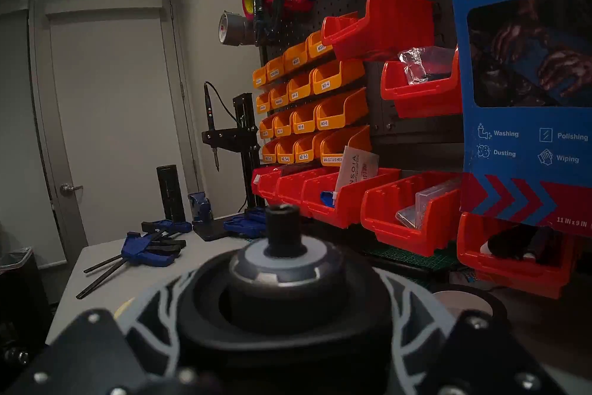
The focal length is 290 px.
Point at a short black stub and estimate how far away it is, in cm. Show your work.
Location: (281, 226)
Opposite edges: (266, 231), (301, 230)
Span in pixels = sqrt((301 - 266)^2 + (231 - 230)^2) = 35 px
Physical span ≈ 1.1 cm
Depth = focal length * physical span / span in pixels = 290 * 1.1 / 35 = 9.1 cm
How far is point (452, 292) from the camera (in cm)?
34.9
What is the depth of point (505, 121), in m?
0.190
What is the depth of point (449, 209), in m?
0.327
